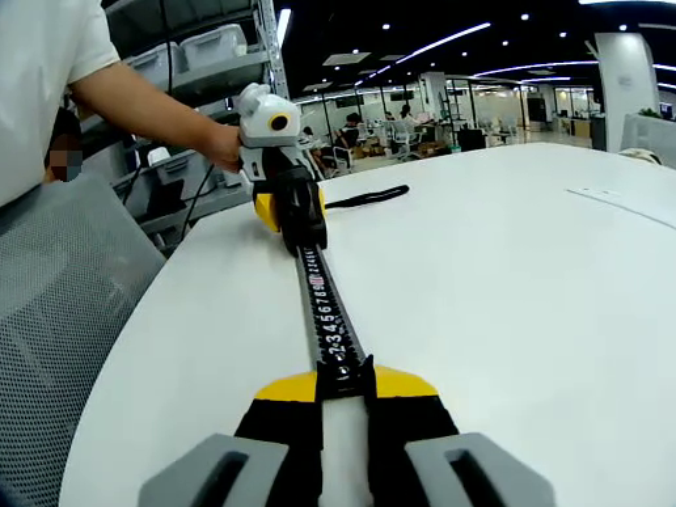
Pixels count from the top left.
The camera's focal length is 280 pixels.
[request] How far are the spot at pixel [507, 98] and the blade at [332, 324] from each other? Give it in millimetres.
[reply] 6832 millimetres
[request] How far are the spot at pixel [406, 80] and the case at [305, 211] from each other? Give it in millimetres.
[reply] 6275 millimetres
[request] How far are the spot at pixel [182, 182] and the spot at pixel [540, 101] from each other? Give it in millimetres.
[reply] 7005 millimetres
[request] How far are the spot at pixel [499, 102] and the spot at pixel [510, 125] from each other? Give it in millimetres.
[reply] 701 millimetres
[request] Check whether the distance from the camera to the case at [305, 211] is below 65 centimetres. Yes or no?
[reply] Yes
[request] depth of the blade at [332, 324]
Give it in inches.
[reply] 6.0 inches
